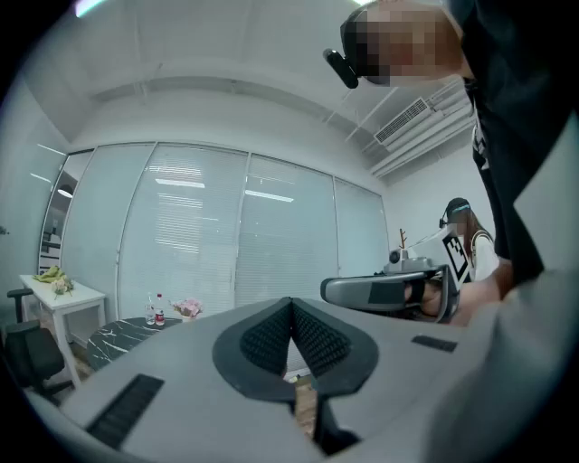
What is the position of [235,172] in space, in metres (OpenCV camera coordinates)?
(-0.564, -0.613, 1.307)

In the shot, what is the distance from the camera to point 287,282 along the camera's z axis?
4.077ft

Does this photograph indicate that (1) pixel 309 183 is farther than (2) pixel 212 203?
Yes

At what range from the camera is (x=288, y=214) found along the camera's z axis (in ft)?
4.599

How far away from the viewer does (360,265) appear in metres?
1.608

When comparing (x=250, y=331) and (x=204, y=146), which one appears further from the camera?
(x=204, y=146)

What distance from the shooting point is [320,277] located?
4.512 feet

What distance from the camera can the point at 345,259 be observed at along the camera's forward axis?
1532 mm

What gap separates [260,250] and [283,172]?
929 millimetres

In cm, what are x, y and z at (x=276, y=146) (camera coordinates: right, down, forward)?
(-16.8, -105.4, 155.0)

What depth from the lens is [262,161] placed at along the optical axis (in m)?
1.440

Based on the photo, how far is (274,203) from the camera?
1377mm

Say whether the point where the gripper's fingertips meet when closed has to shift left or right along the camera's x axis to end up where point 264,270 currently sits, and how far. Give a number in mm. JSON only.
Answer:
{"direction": "left", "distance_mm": 235}

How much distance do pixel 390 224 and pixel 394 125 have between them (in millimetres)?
1566

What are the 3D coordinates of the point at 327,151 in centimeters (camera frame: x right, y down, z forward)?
(56.5, -120.9, 186.6)

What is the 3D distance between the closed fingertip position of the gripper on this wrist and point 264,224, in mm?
1212

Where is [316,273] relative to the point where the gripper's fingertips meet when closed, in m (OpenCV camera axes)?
(0.266, 0.391, 1.257)

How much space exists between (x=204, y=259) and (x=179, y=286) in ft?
1.077

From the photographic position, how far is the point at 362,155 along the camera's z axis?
2202 millimetres

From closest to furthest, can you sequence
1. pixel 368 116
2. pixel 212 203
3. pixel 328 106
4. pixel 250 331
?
pixel 250 331 → pixel 212 203 → pixel 368 116 → pixel 328 106

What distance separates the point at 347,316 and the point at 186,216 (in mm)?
1390

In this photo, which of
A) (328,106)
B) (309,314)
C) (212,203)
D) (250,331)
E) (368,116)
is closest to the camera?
(250,331)

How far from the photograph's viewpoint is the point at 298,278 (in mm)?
1287

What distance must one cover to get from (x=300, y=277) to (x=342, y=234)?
73.7 cm

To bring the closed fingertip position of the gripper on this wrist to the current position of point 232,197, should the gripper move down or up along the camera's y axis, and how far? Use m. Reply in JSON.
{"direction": "up", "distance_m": 0.376}

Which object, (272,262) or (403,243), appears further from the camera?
(403,243)

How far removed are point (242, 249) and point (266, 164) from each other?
97.9 centimetres
